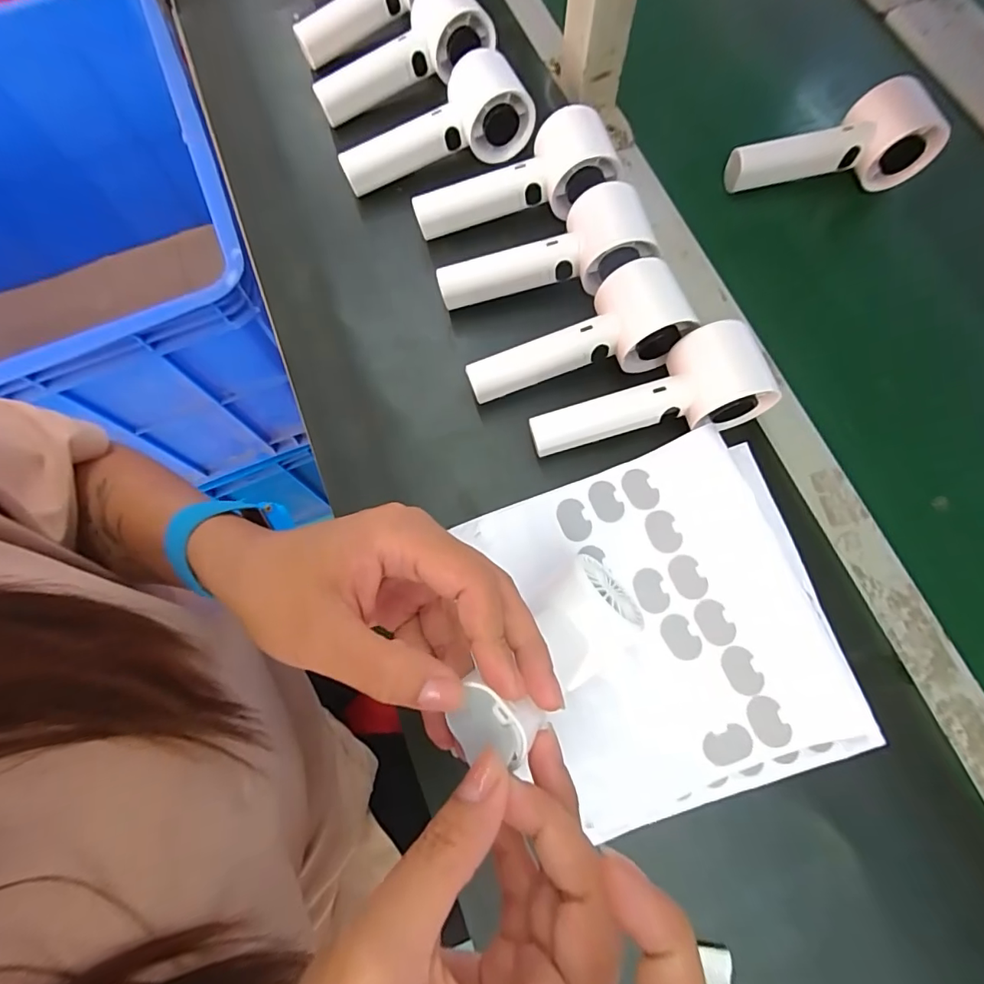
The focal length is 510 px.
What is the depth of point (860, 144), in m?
0.38
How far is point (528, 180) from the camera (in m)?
0.36
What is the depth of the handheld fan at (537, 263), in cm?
37.5
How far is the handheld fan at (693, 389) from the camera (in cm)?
33.4
